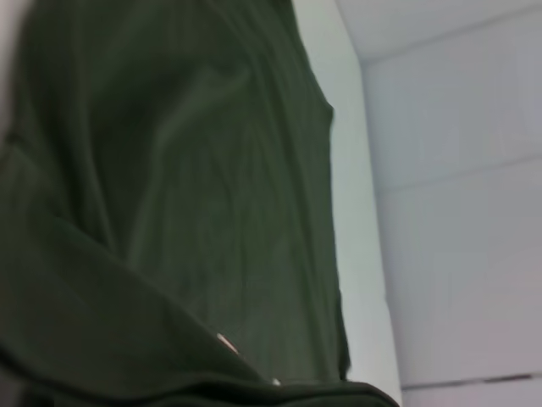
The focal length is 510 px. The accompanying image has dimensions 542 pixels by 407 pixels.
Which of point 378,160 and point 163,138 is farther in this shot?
point 378,160

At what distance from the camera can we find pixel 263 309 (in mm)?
391

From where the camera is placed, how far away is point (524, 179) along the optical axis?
91.3cm

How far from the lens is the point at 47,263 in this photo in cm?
19.9

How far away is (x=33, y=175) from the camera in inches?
8.07

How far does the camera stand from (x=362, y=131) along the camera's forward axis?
1005 millimetres

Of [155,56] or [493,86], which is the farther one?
[493,86]

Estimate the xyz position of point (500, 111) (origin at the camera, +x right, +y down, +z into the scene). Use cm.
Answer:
(44.1, -17.9, 97.9)

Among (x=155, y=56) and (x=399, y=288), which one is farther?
(x=399, y=288)

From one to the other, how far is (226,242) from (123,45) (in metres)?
0.14

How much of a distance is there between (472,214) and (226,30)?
0.65m

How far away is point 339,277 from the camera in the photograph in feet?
2.03

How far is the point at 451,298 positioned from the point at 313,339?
498 mm

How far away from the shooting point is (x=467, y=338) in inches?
33.49

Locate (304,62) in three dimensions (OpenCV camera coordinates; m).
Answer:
(0.049, -0.182, 0.652)

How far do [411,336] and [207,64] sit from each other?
66.9cm

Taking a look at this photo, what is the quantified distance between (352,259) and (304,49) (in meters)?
0.29

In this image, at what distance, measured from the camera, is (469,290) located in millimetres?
878

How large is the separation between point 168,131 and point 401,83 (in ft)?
2.98

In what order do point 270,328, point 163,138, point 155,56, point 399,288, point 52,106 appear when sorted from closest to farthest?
1. point 52,106
2. point 163,138
3. point 155,56
4. point 270,328
5. point 399,288

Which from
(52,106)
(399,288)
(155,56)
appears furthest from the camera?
(399,288)

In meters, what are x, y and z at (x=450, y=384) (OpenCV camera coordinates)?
(0.296, 0.284, 0.832)

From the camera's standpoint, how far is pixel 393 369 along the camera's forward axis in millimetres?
825
